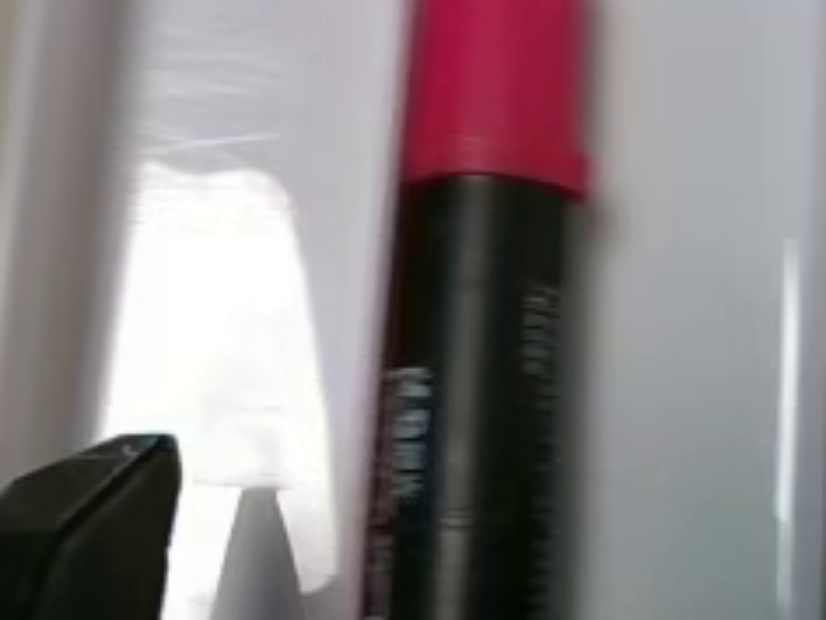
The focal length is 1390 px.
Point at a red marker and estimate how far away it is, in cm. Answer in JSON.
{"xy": [460, 565], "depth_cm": 13.1}
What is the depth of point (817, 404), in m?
0.14
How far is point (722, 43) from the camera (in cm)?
15.1
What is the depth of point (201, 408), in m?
0.14
